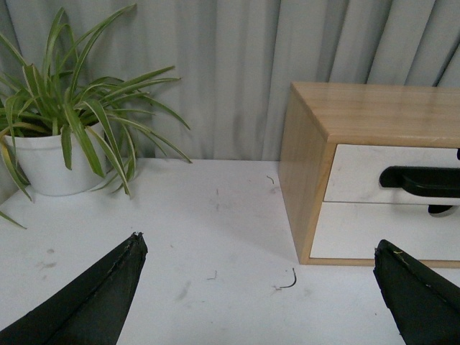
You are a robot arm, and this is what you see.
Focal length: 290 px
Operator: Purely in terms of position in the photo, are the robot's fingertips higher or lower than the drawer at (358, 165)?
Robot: Lower
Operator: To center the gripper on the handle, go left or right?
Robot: right
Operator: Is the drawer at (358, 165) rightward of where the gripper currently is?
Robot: Yes
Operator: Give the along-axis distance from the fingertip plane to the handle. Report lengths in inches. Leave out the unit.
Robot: 7.9
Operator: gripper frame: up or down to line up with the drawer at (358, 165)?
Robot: down
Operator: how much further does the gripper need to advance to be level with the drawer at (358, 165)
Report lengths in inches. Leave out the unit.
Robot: 8.6
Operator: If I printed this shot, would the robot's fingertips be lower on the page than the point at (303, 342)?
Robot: No
